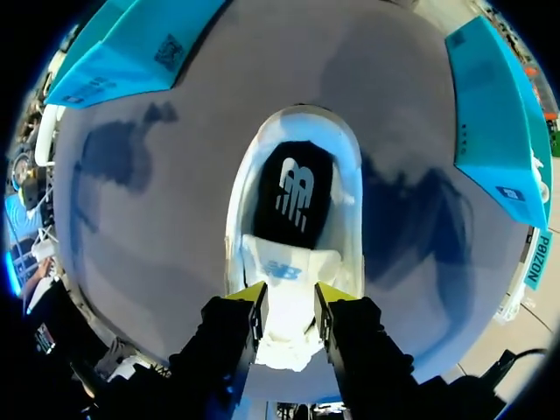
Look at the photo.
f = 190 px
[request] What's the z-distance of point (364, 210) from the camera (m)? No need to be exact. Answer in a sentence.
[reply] From where the picture was taken, point (364, 210) is about 0.20 m away.
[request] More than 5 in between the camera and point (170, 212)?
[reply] Yep.
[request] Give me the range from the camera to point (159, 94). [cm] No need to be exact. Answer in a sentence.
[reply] Along the camera's viewing axis, point (159, 94) is 16 cm out.
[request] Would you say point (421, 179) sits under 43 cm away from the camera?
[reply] Yep.
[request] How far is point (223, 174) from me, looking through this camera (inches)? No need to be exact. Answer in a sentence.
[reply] In this image, the depth of point (223, 174) is roughly 7 in.
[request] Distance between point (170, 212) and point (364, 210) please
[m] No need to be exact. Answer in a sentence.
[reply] Point (364, 210) lies at a distance from point (170, 212) of about 0.24 m.
